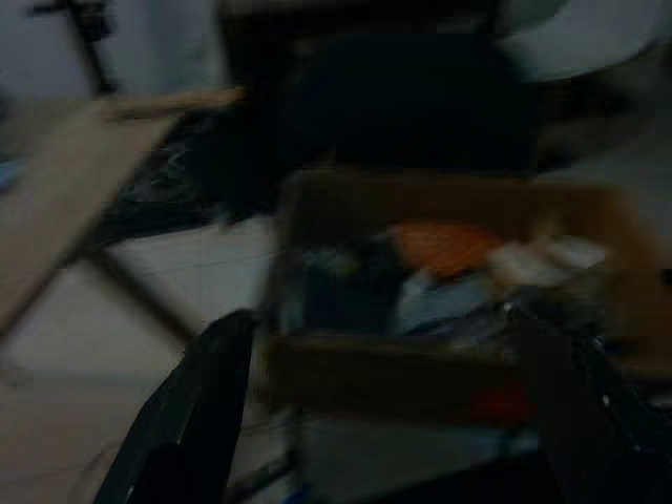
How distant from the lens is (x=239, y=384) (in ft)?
0.31

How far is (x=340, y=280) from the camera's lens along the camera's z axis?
54.9cm

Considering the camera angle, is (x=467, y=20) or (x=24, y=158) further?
(x=467, y=20)

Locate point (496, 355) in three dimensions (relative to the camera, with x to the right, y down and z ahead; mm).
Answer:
(142, 92, 387)

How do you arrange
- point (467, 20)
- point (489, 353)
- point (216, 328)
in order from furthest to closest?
point (467, 20), point (489, 353), point (216, 328)

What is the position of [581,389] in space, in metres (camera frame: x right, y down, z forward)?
(0.043, 0.024, 0.076)

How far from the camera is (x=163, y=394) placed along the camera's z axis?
0.07m

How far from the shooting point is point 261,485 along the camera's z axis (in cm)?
81.1

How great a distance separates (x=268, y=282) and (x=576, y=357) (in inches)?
15.97

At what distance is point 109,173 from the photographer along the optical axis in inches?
14.73

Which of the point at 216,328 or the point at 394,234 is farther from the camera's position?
the point at 394,234

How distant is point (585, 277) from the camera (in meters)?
0.57

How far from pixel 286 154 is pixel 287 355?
14.76 inches

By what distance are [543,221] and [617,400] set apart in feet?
2.09

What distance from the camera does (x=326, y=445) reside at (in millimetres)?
873

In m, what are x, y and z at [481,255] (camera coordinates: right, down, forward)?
(0.190, 0.001, 0.570)

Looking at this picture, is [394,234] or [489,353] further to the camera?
[394,234]

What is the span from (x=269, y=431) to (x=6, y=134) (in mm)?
702

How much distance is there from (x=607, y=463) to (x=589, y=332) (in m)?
0.53

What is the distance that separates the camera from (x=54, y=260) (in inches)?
11.71

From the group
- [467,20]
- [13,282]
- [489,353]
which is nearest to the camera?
[13,282]

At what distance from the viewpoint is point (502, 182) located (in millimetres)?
625

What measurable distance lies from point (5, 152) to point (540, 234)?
671mm
